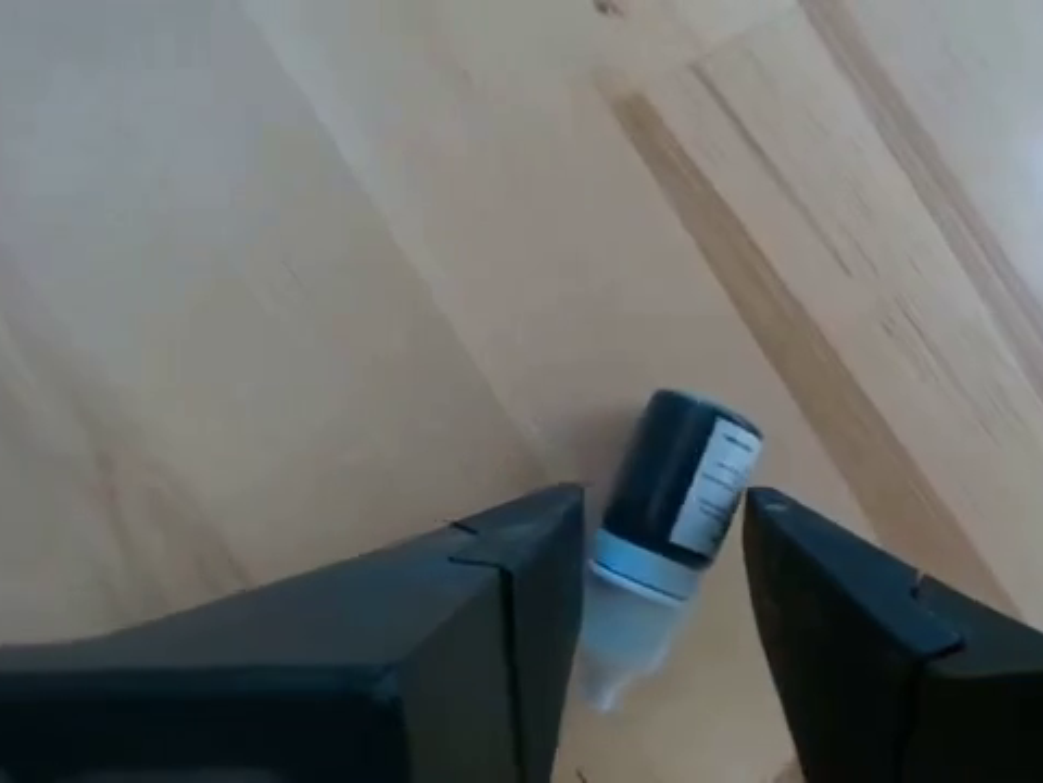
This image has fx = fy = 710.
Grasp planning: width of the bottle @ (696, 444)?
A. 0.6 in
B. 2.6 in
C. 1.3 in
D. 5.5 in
A. 0.6 in
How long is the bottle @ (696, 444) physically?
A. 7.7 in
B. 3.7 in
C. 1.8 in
C. 1.8 in
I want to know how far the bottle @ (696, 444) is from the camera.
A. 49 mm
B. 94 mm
B. 94 mm
